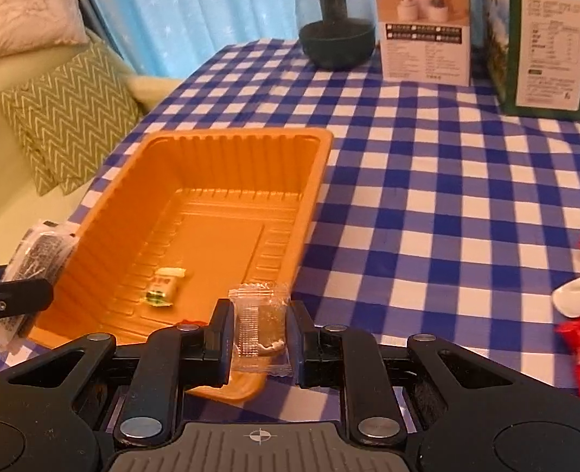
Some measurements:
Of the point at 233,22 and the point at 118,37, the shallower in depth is the point at 233,22.
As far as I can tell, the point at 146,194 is 42.1 cm from the camera.
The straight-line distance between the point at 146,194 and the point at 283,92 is 28.1 cm.
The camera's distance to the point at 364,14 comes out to 58.3 cm.
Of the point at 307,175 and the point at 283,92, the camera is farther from the point at 283,92.
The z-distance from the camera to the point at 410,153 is 43.6 cm.
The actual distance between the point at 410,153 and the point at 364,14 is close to 30.3 cm.
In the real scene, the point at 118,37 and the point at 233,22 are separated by 55.9 cm, point to point.
